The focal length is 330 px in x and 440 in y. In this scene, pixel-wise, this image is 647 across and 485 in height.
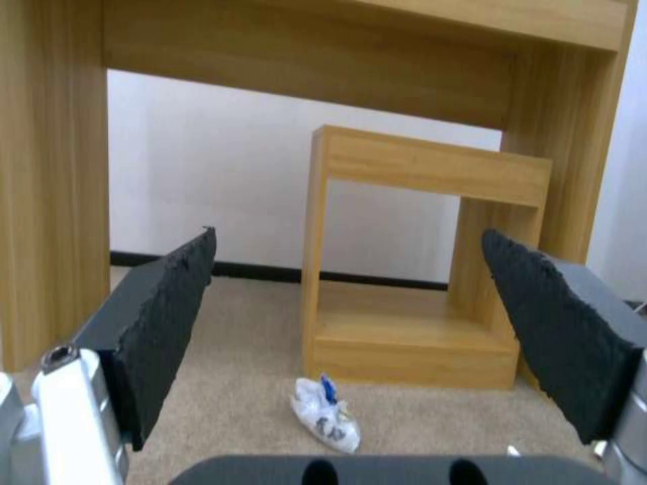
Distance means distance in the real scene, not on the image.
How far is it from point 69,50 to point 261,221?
2.463ft

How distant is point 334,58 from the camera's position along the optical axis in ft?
3.420

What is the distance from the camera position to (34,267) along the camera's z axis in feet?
2.479

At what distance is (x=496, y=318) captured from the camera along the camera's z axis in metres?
0.930

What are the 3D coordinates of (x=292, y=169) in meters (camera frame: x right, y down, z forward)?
(-0.128, -0.224, 1.387)

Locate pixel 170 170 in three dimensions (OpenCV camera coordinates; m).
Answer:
(-0.623, -0.213, 1.341)

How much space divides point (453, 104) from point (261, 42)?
2.120 feet

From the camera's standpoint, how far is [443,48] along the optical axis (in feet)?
3.473

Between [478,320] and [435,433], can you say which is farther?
[478,320]

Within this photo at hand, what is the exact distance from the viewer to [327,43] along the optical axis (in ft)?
3.385

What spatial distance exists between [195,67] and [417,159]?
0.713m

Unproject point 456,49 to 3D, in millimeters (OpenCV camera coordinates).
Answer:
(433, -465, 1062)

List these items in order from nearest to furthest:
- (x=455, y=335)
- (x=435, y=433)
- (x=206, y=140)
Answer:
(x=435, y=433) → (x=455, y=335) → (x=206, y=140)

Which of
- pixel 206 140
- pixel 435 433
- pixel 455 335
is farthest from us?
pixel 206 140

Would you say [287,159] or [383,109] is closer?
[383,109]

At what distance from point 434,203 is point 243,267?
0.858 m

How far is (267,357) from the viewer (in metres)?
0.902

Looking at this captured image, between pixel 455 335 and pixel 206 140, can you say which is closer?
pixel 455 335

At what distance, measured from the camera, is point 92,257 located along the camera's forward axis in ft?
3.263

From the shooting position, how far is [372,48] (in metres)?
1.045

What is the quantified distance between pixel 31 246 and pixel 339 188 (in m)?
1.001

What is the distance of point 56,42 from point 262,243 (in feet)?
2.691

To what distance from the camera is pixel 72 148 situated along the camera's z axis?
0.862 metres
